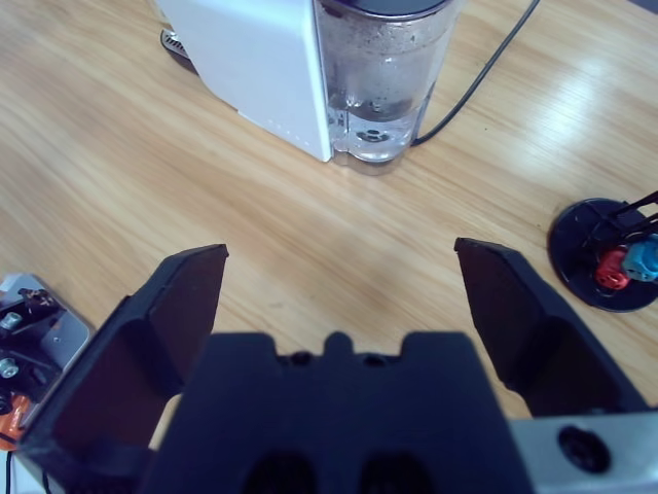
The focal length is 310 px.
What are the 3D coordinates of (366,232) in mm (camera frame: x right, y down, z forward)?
(29, -30, 307)

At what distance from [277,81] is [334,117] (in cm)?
5.5

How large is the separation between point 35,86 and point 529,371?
59.8 centimetres

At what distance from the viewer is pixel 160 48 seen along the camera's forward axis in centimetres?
38.5

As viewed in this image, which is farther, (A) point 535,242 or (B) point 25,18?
(B) point 25,18

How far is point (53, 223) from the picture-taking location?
12.87 inches

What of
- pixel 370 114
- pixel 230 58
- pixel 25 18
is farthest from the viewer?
pixel 25 18

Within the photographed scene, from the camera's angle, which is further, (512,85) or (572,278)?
(512,85)

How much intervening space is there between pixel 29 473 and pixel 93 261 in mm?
204

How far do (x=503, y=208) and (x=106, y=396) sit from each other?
0.335m

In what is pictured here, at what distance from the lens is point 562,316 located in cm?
7.2

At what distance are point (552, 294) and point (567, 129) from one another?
348 millimetres

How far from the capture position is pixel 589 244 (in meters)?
0.277

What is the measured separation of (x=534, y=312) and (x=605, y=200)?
312mm

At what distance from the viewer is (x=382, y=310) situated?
28.6cm

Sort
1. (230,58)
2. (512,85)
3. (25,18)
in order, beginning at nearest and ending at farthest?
(230,58), (512,85), (25,18)

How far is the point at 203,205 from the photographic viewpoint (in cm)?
32.3

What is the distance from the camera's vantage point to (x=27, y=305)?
10.65 inches

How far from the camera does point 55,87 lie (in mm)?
378

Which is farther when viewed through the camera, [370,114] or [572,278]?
[572,278]

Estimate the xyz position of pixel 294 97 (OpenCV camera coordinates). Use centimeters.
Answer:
(-3.6, -13.8, 25.7)

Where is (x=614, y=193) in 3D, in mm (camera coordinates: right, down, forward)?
(280, -68, 304)

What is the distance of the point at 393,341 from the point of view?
0.278 metres
